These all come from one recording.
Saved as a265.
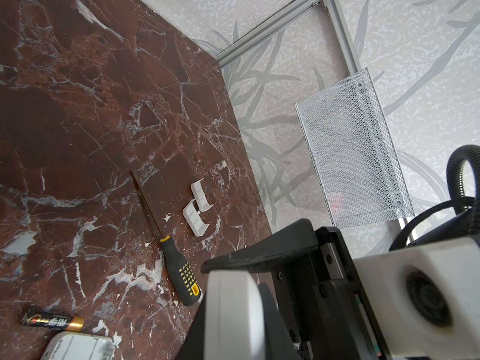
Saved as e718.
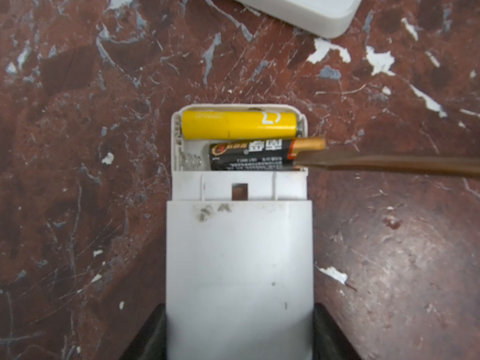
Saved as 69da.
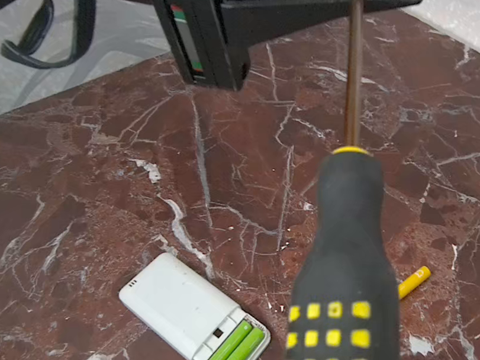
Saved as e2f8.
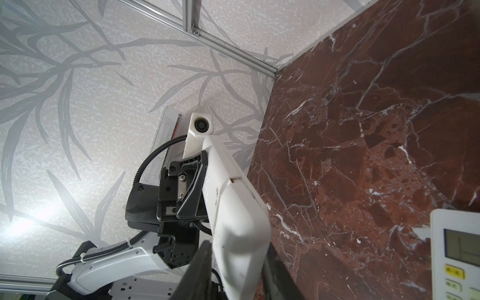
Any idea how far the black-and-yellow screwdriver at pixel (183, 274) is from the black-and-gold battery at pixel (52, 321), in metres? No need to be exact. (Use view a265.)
0.13 m
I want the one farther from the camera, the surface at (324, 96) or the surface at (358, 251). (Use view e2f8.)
the surface at (324, 96)
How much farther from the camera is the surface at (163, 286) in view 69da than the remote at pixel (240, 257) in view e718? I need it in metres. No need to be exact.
0.28 m
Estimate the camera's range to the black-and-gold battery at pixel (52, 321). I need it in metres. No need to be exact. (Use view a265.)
0.16 m
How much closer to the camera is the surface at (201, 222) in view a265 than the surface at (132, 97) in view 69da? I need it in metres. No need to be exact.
0.23 m
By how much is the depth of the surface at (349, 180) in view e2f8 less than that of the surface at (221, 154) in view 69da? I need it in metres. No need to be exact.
0.20 m
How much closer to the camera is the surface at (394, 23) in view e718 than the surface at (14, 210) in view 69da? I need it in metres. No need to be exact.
0.40 m
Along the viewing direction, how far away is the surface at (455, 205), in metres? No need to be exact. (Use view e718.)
0.09 m
